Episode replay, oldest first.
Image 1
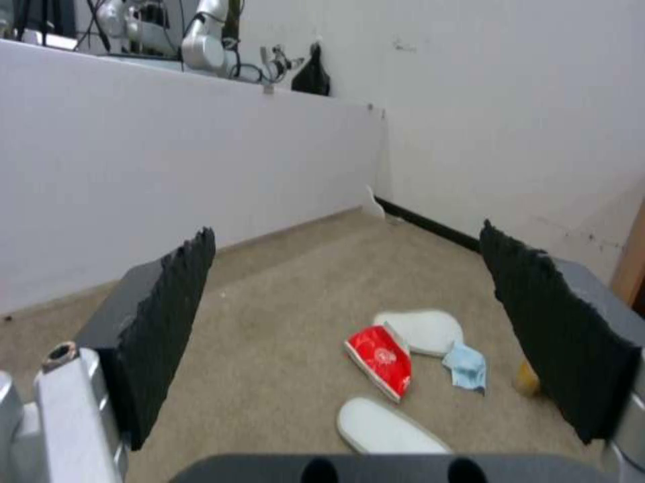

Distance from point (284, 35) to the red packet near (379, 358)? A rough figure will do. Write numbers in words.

Seventy-three inches.

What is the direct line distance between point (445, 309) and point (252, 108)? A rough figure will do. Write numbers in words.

Thirty-one inches.

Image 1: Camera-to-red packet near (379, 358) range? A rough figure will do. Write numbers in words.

Twenty-nine inches.

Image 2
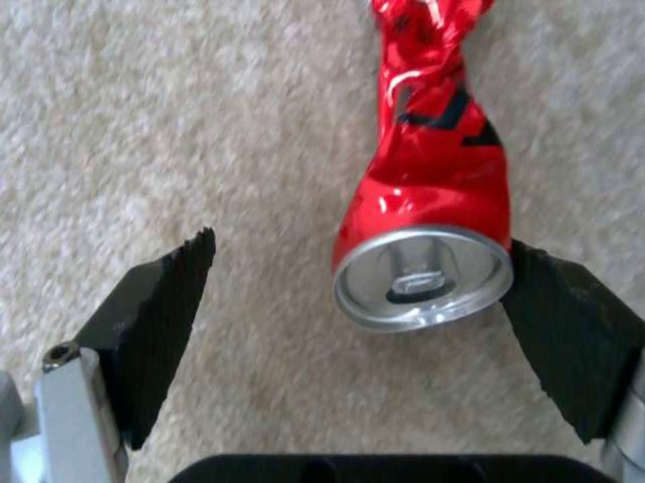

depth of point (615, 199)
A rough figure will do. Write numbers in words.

Five inches.

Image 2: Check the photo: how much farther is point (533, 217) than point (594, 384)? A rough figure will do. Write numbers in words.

Two inches.

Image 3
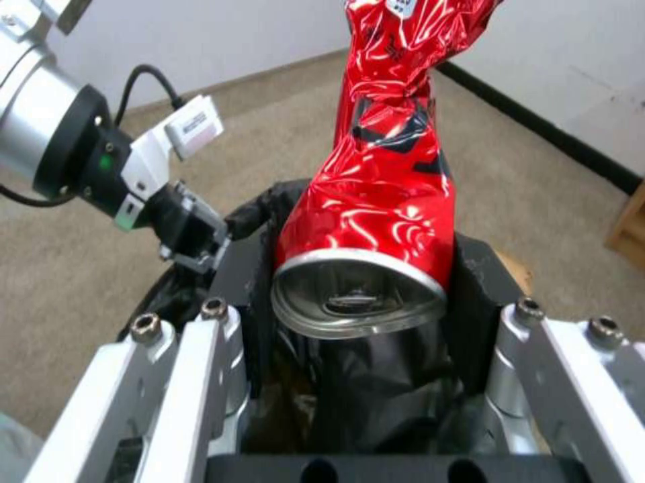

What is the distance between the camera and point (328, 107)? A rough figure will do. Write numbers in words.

Forty-five inches.

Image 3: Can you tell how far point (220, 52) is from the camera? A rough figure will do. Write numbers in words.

Forty-two inches.

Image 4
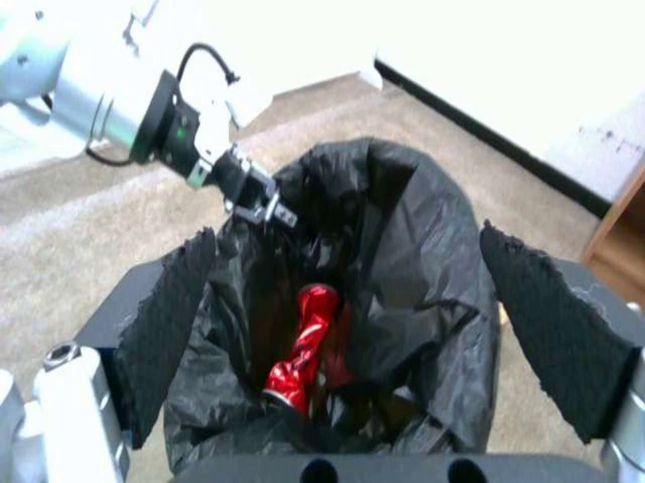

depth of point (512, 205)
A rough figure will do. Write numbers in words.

Forty-three inches.

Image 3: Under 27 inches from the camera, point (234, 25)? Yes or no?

No.

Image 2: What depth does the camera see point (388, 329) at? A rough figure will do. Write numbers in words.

Five inches.

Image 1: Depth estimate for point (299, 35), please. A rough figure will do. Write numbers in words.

Eighty inches.

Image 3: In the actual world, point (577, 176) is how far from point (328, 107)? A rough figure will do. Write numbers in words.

Thirty-four inches.

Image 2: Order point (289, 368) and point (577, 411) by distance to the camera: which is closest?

Point (577, 411).

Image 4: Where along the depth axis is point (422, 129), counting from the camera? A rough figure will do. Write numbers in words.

Fifty-two inches.

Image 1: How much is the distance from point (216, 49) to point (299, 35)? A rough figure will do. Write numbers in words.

Thirty-nine inches.

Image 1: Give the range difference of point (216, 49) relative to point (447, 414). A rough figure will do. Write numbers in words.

Nineteen inches.

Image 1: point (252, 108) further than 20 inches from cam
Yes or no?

Yes.

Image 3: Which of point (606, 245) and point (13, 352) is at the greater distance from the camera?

Point (606, 245).

